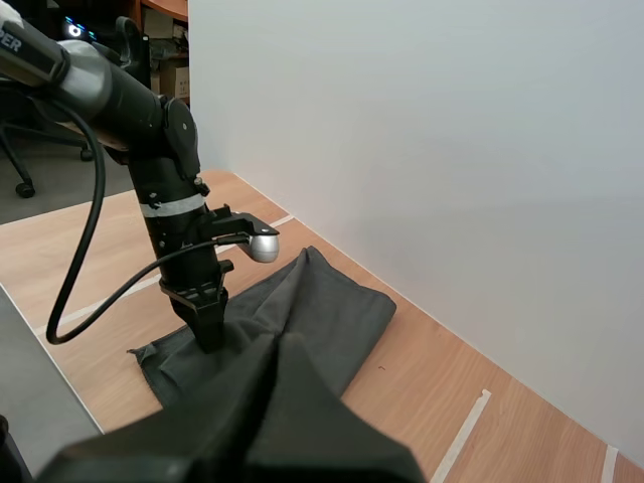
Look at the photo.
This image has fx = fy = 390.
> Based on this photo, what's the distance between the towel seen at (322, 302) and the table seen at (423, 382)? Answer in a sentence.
It comes to 0.183 m.
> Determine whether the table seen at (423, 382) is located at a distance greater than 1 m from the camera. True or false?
false
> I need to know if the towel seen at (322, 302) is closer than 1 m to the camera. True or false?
true
